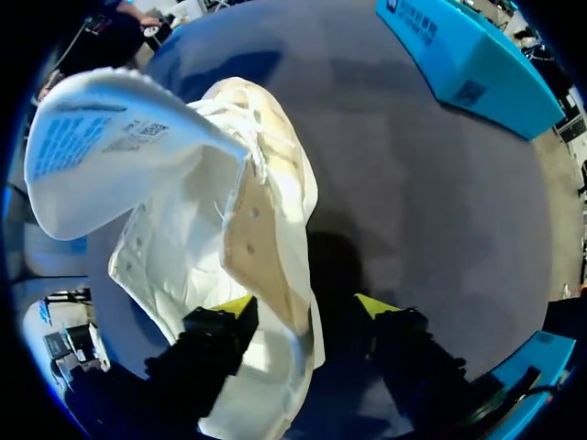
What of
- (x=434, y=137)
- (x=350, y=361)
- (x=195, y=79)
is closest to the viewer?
(x=350, y=361)

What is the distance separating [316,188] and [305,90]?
0.129m

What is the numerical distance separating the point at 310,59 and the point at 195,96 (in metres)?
0.174

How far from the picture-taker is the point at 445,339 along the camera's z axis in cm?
14.4

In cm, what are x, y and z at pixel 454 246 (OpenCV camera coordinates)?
(15.4, 2.2, 15.7)

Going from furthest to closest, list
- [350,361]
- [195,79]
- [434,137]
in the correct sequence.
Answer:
[195,79], [434,137], [350,361]

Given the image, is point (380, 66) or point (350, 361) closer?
point (350, 361)

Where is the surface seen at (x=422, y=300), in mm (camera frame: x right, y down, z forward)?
(113, 73, 154)

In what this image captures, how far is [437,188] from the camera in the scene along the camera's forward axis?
0.165 meters

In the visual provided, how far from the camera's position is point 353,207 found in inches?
6.63

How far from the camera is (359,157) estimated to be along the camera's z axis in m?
0.174

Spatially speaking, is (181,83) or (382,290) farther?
(181,83)

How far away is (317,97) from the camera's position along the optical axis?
7.29 inches

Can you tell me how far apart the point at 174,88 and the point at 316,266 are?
36.5cm

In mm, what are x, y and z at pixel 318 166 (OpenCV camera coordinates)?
(12, -55, 175)

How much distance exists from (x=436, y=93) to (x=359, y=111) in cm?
13.2

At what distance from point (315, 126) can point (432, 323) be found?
0.237 meters

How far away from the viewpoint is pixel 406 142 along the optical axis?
6.79 inches

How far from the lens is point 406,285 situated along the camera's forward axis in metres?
0.157

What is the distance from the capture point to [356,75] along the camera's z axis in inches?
7.37

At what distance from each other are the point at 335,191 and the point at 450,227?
128 millimetres

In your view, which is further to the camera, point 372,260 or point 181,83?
point 181,83

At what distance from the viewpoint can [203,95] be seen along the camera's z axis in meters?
0.200
